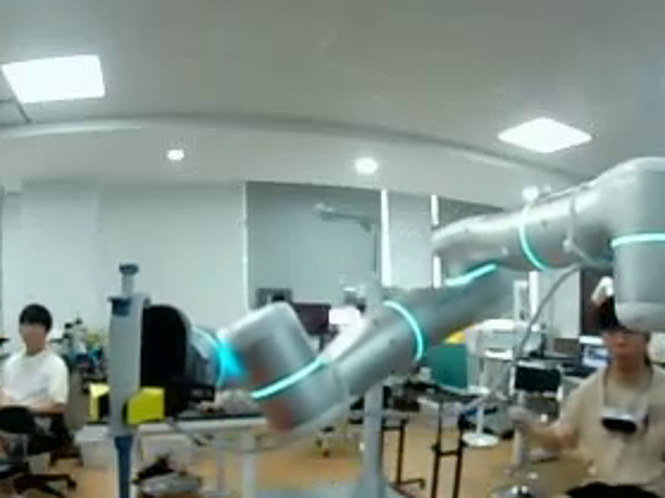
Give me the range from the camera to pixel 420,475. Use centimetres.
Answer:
Approximately 317 centimetres.
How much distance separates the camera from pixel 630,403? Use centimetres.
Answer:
Approximately 132 centimetres.
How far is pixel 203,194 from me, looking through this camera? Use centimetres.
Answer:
Approximately 544 centimetres.
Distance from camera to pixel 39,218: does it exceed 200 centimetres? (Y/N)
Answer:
Y.
